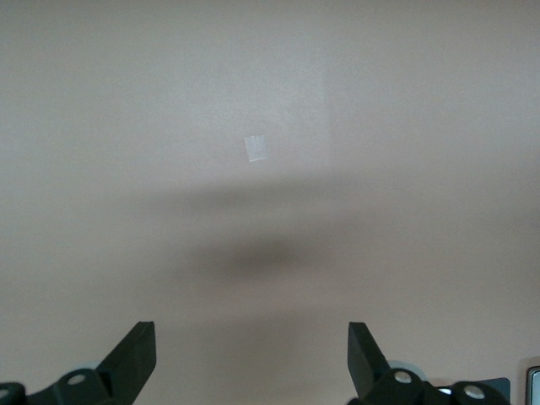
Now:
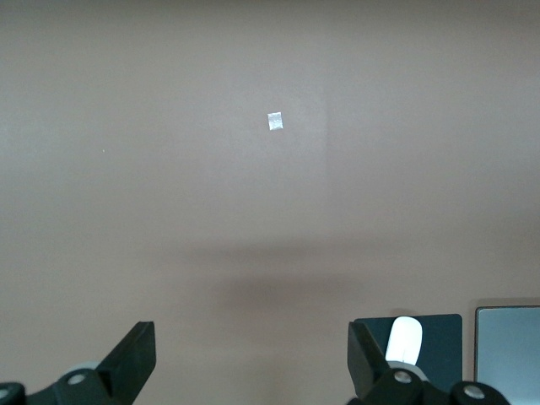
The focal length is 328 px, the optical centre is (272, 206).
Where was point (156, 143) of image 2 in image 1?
[81, 192]
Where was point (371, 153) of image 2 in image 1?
[393, 188]
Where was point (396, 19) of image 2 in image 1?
out of view
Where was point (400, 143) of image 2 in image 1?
[432, 171]
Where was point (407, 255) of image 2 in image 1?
[442, 314]
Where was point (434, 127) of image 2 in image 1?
[478, 146]
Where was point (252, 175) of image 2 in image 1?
[229, 229]
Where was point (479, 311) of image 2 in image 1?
[533, 376]
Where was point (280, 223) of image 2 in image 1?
[273, 289]
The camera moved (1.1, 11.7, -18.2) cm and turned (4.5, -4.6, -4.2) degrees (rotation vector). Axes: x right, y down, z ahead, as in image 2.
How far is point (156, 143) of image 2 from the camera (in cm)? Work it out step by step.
Same point in image 1: (81, 192)
Lens distortion: small
Without the rotation = (81, 192) rotated by (-4.5, 4.6, 4.2) degrees = (116, 205)
Disparity in y = 205 - 143 = 62 px
Pixels from centre = 205 - 206 = -1 px
Depth = (focal length * move down - pixels from centre * move ahead) / disparity = (328 * 11.7 - (-1) * (-18.2)) / 62 = (3837.6 - 18.2) / 62 = 3819.4 / 62 = 61.6 cm
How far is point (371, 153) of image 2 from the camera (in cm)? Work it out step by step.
Same point in image 1: (393, 188)
Lens distortion: small
Without the rotation = (393, 188) rotated by (-4.5, 4.6, 4.2) degrees = (424, 224)
Disparity in y = 224 - 153 = 71 px
Pixels from centre = 224 - 206 = 18 px
Depth = (focal length * move down - pixels from centre * move ahead) / disparity = (328 * 11.7 - 18 * (-18.2)) / 71 = (3837.6 - (-327.6)) / 71 = 4165.2 / 71 = 58.7 cm
